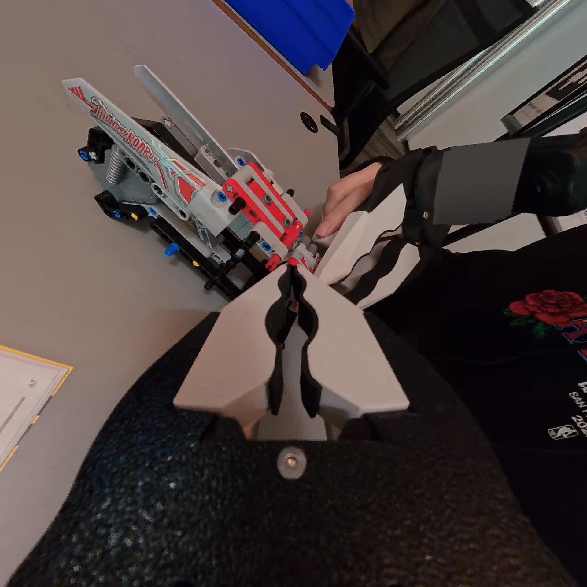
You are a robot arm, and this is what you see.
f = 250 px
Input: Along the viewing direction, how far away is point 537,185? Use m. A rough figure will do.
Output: around 0.15 m
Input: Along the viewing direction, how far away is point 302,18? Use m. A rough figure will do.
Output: around 0.34 m
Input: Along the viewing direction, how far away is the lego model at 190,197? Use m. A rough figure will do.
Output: around 0.12 m
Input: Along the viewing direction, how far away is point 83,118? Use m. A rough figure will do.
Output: around 0.17 m
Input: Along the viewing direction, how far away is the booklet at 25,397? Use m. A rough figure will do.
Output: around 0.12 m
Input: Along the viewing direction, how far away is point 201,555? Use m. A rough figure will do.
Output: around 0.04 m
